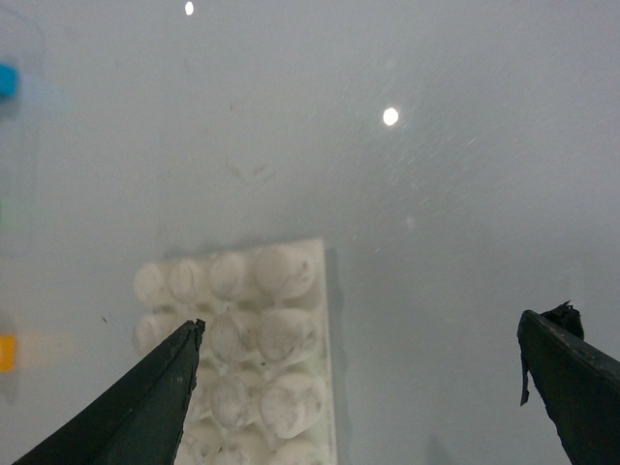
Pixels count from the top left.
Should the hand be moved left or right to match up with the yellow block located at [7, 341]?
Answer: left
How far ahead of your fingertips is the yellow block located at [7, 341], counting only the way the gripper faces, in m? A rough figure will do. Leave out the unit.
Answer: 0.18
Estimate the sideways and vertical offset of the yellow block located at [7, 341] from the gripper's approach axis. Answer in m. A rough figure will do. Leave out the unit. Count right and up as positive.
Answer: [-0.29, -0.19]
